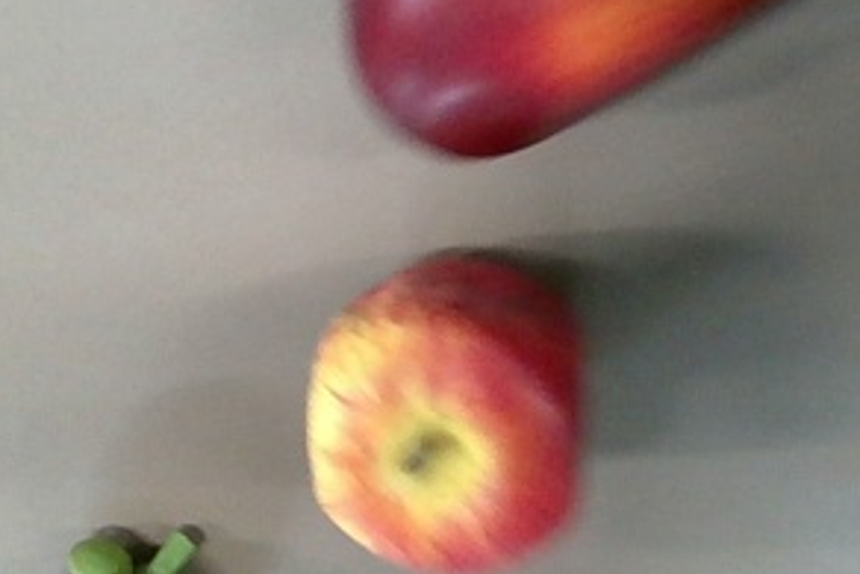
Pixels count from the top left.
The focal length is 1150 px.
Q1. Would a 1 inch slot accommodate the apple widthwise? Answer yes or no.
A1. No

